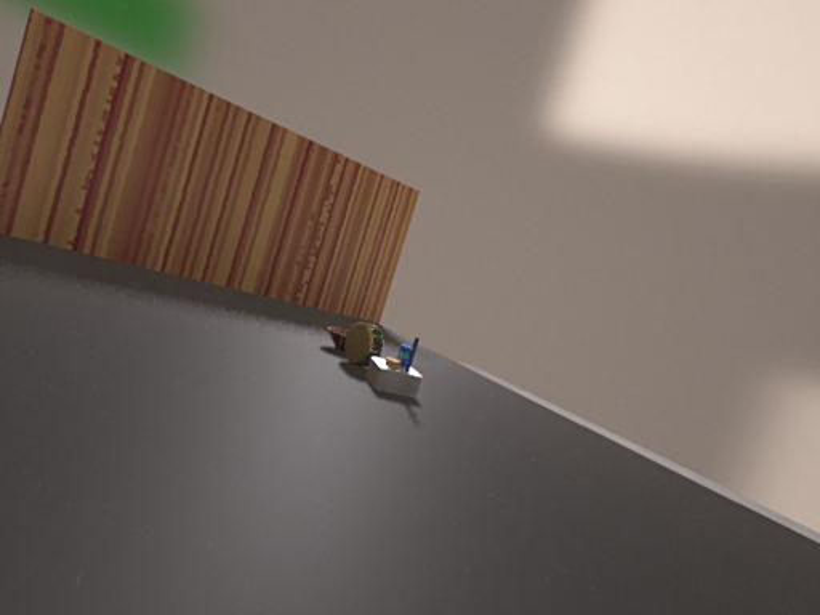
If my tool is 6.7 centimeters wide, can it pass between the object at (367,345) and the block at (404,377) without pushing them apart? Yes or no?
no
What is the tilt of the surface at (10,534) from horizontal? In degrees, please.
0
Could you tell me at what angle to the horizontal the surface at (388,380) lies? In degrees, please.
89
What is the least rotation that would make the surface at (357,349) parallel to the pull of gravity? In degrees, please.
1
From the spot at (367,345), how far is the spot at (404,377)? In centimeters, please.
12.6
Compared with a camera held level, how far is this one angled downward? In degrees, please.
3
